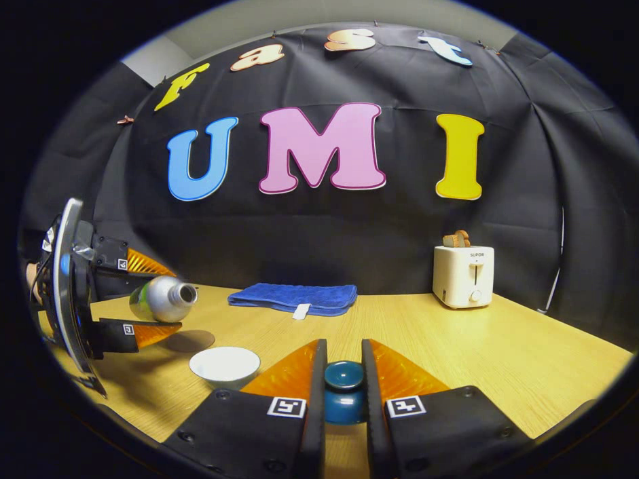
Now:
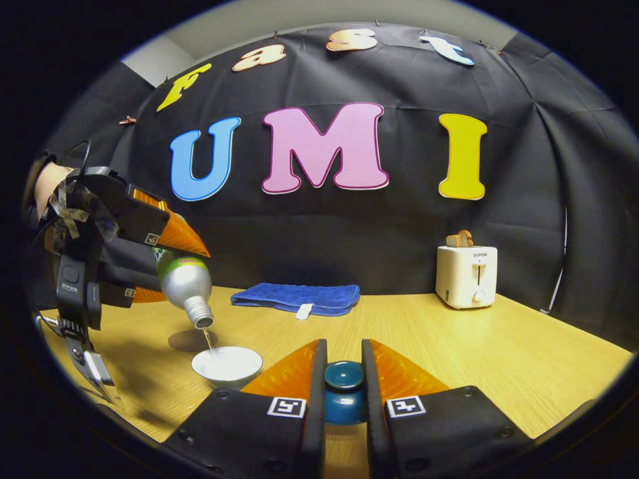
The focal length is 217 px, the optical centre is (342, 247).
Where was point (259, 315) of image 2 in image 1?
[256, 315]
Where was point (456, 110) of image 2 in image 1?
[454, 110]
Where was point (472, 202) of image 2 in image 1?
[469, 202]
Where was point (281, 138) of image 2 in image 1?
[278, 138]
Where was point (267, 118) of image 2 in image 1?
[264, 118]
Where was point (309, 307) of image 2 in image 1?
[306, 307]
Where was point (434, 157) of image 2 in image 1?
[431, 157]
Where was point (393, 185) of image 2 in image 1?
[390, 185]
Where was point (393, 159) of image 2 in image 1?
[390, 159]
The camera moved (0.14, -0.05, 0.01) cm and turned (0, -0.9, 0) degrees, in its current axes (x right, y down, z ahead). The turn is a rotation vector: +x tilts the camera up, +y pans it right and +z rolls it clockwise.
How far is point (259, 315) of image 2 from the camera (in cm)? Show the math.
Match in image 1: (256, 315)
Lens distortion: too large to triangulate
Estimated depth ≈ 48.2 cm
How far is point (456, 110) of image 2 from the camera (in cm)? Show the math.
Match in image 1: (454, 110)
Lens distortion: too large to triangulate
Estimated depth ≈ 48.8 cm
